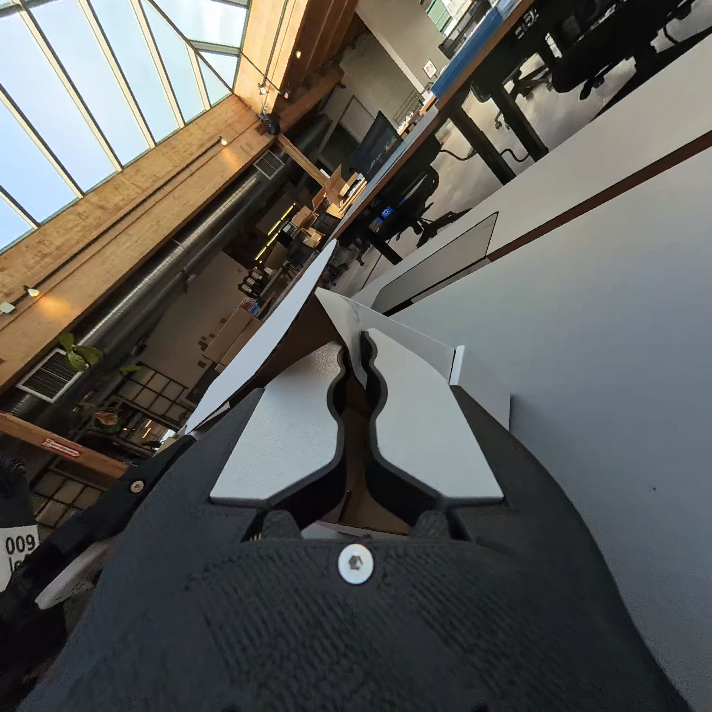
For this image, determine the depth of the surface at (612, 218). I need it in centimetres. 22.2
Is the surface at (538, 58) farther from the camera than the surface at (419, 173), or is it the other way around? surface at (538, 58)
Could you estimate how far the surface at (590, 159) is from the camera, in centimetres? 28.9
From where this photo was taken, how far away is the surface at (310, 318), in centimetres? 11.8
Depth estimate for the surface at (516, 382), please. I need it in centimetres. 20.1
